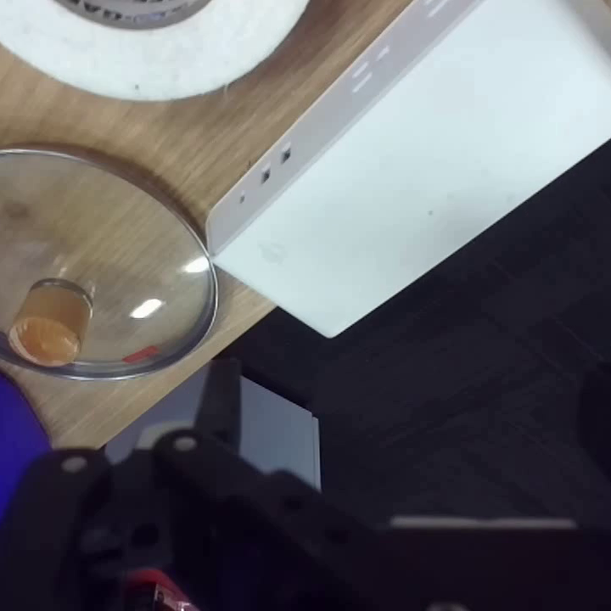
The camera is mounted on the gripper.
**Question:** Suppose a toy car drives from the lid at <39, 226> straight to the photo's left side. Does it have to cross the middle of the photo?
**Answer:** No

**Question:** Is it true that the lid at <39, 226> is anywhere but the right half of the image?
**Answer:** Yes

